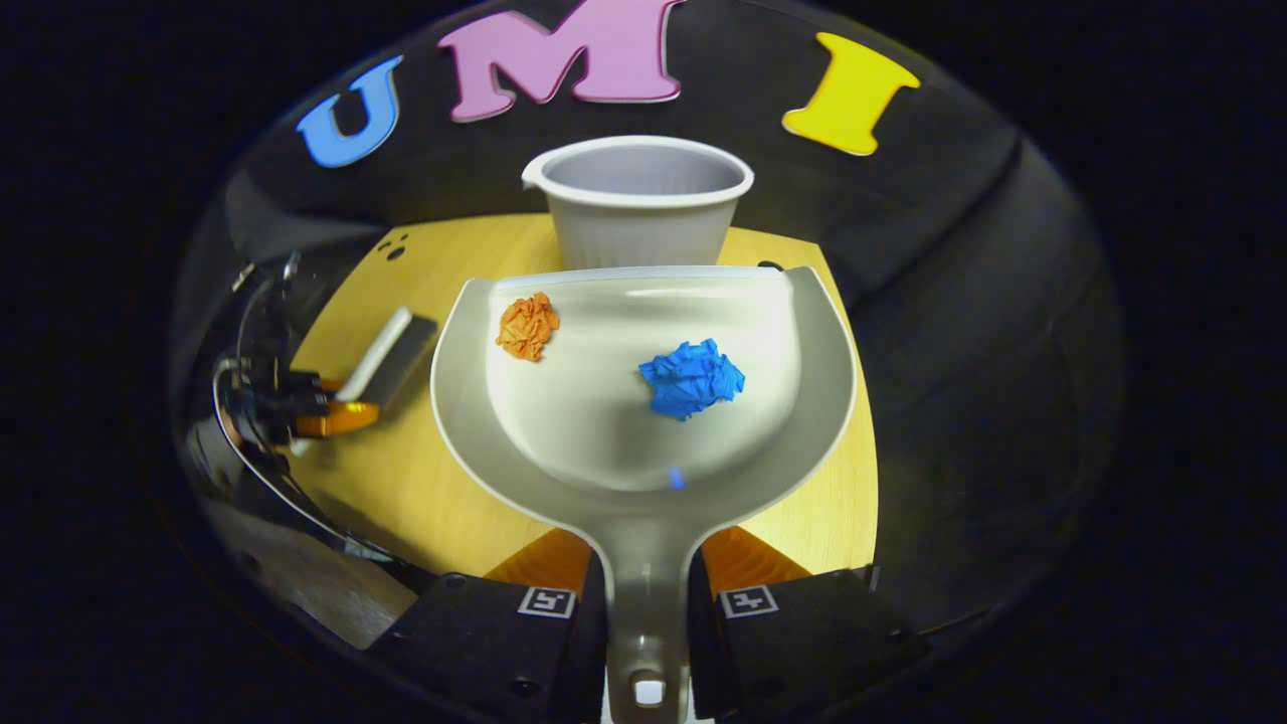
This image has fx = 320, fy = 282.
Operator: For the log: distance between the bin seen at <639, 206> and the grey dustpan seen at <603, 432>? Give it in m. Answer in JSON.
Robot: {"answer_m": 0.173}
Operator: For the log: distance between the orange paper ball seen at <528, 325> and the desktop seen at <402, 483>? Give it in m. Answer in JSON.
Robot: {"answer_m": 0.352}
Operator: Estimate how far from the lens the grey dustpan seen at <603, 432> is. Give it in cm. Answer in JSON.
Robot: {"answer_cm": 17.1}
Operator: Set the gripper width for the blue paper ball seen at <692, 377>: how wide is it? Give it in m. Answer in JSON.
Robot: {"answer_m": 0.049}
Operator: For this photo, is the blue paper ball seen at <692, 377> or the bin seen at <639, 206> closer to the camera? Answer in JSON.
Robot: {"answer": "blue paper ball"}
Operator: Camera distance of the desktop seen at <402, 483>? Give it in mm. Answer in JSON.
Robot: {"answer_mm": 316}
